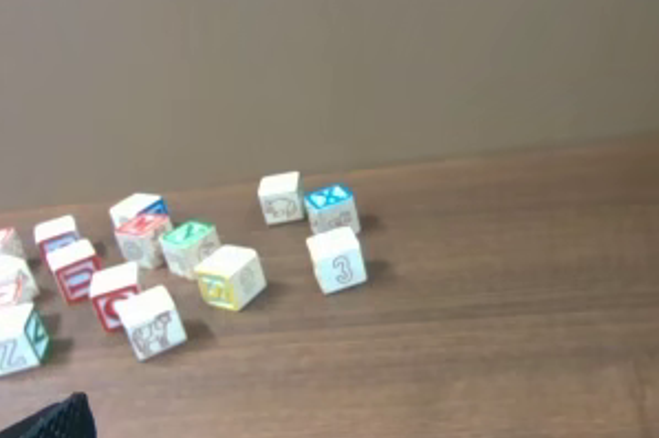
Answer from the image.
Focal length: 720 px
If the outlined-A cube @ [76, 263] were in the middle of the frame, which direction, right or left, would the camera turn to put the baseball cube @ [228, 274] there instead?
right
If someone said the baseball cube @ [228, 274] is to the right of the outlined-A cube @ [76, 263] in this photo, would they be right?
yes
